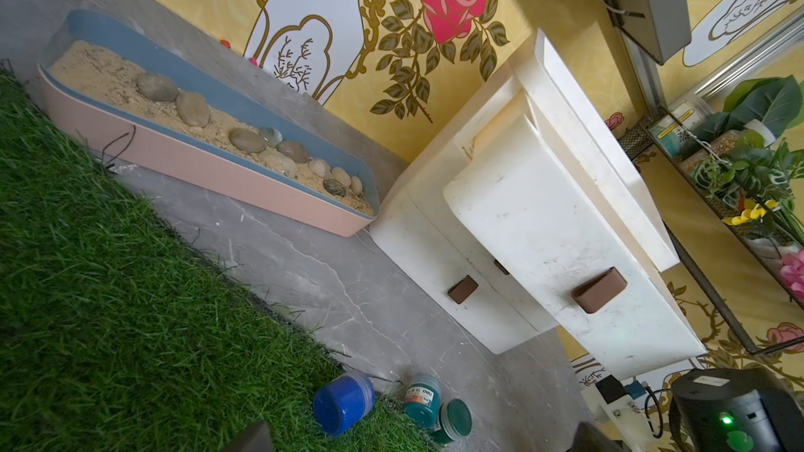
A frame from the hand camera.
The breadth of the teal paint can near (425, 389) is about 3cm.
